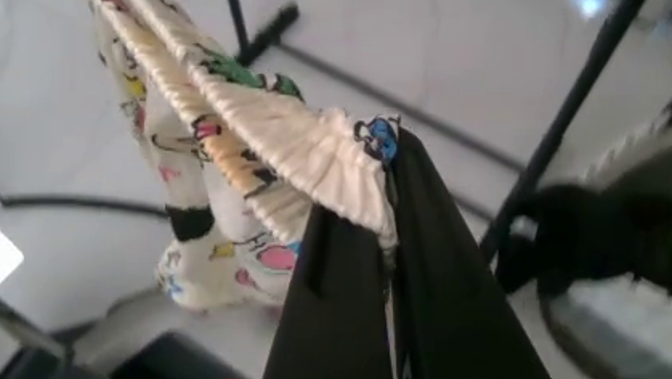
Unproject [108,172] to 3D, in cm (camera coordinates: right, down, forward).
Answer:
(-50.4, -3.8, 113.5)

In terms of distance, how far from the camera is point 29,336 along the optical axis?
1.624 ft

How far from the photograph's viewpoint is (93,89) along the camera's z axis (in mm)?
1243

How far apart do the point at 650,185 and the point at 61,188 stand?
114.3 cm

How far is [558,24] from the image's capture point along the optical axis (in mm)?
1321

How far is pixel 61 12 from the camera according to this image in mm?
1366

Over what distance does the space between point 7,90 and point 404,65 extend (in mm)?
981

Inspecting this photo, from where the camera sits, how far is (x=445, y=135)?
45.86 inches

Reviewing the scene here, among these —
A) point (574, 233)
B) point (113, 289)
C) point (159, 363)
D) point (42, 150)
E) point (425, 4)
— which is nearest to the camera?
point (574, 233)

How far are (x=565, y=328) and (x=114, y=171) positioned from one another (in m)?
0.938

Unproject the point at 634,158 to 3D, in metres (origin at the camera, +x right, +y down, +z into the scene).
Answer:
(0.398, -0.042, 0.697)

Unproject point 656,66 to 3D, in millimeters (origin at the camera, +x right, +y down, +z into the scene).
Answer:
(782, -300, 1255)

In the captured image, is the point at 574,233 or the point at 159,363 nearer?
the point at 574,233

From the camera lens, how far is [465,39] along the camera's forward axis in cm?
130.4

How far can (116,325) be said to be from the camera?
0.738 metres

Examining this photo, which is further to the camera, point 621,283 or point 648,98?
point 648,98

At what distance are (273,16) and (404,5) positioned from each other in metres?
0.352

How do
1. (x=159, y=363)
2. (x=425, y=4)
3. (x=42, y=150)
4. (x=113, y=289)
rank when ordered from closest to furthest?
(x=159, y=363), (x=113, y=289), (x=42, y=150), (x=425, y=4)

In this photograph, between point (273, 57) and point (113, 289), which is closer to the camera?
point (113, 289)

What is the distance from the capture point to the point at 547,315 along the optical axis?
948 millimetres

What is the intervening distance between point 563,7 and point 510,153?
0.502 m

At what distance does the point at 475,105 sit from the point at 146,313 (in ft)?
2.760

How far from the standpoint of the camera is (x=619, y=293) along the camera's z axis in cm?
59.8
